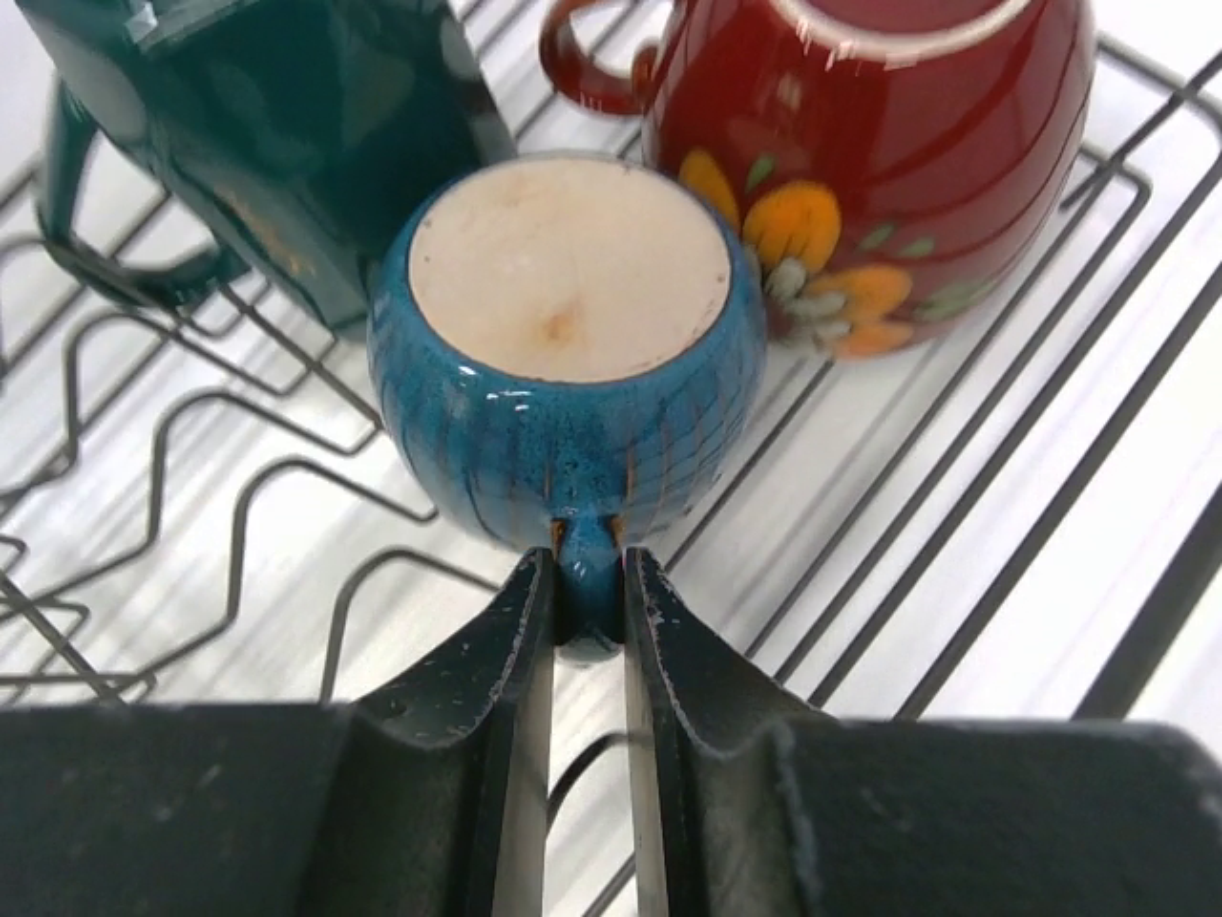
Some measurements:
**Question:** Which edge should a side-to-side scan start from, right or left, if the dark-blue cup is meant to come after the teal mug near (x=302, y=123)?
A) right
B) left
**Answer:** B

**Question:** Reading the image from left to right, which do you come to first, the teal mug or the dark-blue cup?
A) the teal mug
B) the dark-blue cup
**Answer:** A

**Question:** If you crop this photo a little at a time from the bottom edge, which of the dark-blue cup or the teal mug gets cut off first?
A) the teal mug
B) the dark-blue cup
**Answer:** B

